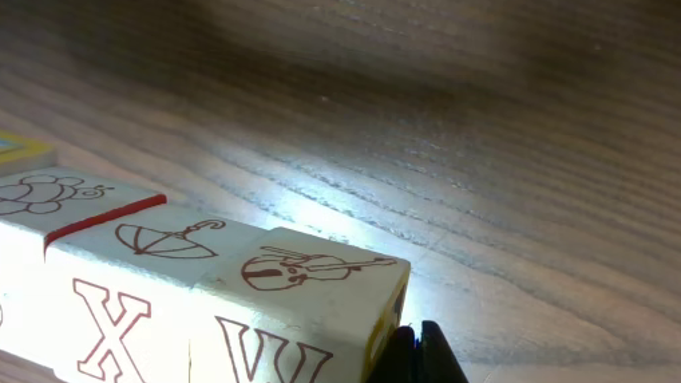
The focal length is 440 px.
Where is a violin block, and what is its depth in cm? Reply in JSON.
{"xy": [293, 303], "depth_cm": 8.1}
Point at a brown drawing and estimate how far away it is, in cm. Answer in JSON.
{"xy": [281, 269], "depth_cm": 9.3}
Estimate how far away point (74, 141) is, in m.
0.179
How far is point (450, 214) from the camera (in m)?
0.169
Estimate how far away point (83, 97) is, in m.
0.174
